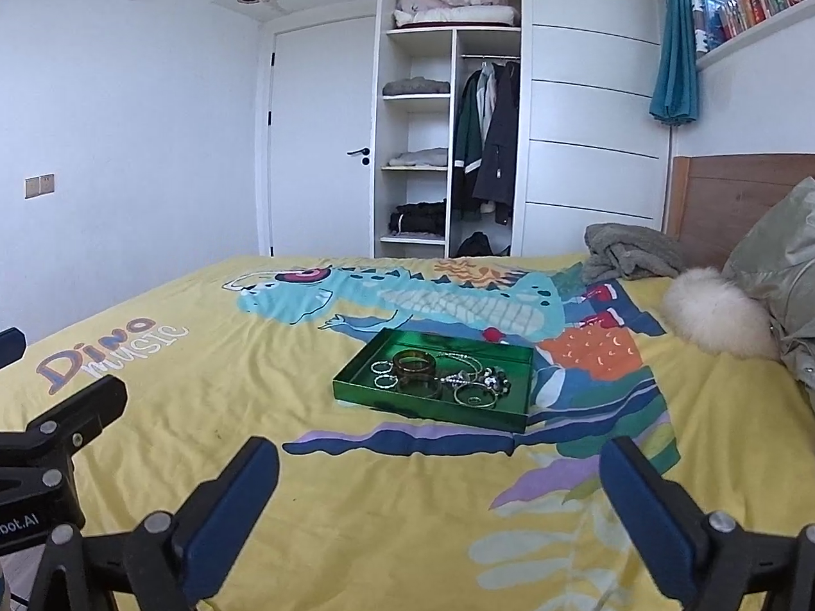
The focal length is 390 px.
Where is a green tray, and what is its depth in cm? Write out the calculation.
Position in the image: (354, 384)
Edge pixels: (346, 364), (530, 391)
Size in the image = √((530 - 346)² + (391 - 364)²) = 186 px
Physical size ≈ 31.5 cm
Depth = focal length · physical size / size in the image = 390 · 31.5 / 186 = 66.0 cm
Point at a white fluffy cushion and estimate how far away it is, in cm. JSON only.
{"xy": [707, 309], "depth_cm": 55.0}
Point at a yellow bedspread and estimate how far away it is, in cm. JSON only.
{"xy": [418, 575], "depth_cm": 32.0}
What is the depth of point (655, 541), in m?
0.073
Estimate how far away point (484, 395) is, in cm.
62.7
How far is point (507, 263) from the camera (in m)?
1.454
